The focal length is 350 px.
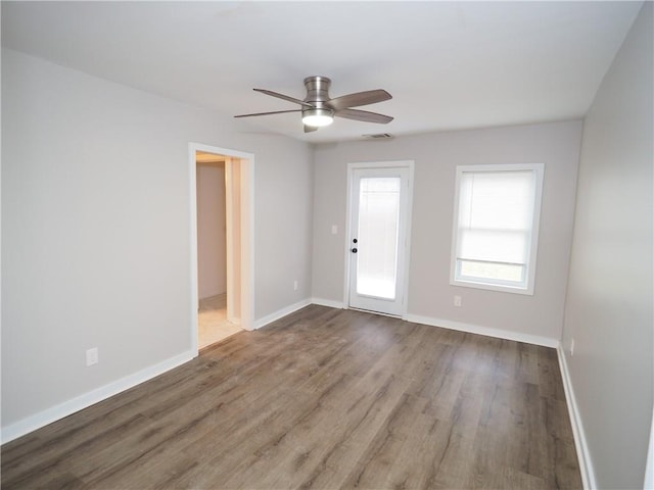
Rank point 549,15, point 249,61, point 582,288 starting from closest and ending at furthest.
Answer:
point 549,15, point 249,61, point 582,288

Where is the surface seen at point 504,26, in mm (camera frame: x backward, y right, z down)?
(-1770, 889, -1099)

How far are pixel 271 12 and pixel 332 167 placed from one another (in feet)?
11.3

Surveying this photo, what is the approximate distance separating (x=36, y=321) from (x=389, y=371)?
2.80 m

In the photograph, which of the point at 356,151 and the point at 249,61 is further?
the point at 356,151

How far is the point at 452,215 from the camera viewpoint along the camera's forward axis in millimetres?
4332

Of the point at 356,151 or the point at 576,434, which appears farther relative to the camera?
the point at 356,151

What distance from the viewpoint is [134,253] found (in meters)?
2.91

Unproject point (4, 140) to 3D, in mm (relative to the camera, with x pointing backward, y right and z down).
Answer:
(-2127, -1942, -631)

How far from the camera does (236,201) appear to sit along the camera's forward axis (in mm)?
4285

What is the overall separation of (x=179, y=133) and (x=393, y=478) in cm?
314

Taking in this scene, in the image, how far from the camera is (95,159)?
2.60m

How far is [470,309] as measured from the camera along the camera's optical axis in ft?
14.2

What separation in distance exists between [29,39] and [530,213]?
4.48m

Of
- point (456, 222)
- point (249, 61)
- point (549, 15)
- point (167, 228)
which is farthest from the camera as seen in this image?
point (456, 222)

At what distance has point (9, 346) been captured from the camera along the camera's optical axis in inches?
87.8

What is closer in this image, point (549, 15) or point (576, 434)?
point (549, 15)

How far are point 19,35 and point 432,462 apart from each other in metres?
3.44

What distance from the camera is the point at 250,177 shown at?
4.06 m

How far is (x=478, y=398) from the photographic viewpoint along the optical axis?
114 inches

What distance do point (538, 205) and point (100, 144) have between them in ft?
13.7

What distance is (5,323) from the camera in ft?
7.25

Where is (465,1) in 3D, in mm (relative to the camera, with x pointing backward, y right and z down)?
(-1551, 608, -1071)
